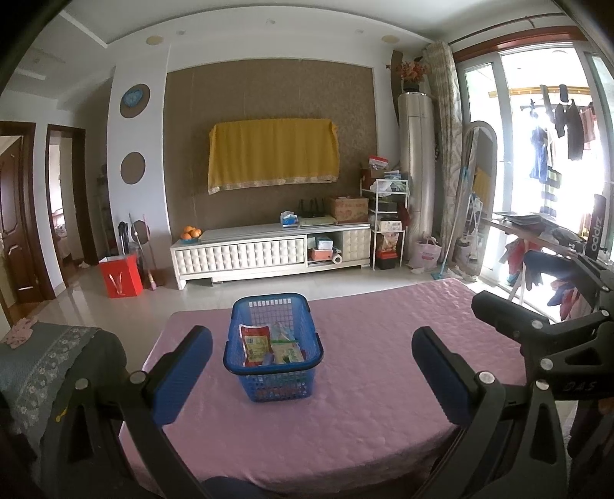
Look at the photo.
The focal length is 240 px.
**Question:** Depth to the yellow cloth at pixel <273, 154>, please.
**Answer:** 1.80 metres

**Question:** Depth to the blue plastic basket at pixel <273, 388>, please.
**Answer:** 0.39 metres

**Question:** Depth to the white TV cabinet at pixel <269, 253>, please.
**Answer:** 1.80 metres

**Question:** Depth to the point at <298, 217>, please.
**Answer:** 1.91 metres

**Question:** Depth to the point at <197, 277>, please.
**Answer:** 1.73 metres

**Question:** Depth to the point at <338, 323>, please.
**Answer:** 0.66 metres

